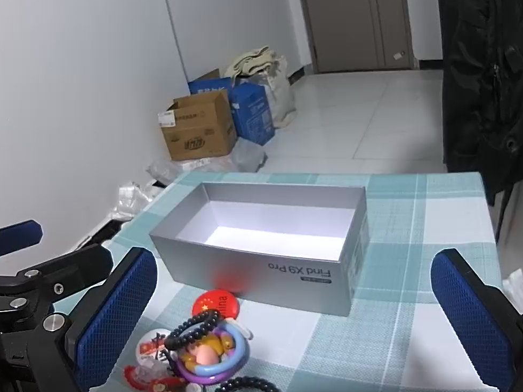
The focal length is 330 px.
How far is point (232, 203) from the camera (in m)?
0.348
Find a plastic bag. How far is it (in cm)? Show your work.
Pixel: (246, 156)
Endpoints: (147, 169), (264, 152)
Span in the image = √((264 − 147)² + (169 − 152)²) = 118 px
True span ≈ 49.8 cm
Distance from the camera = focal length × true span / span in the image = 330 × 49.8 / 118 = 139.3 cm
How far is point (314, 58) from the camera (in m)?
2.653
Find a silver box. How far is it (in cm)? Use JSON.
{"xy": [284, 245], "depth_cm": 32.3}
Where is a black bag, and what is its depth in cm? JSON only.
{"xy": [492, 72], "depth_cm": 40.3}
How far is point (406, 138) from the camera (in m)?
1.402
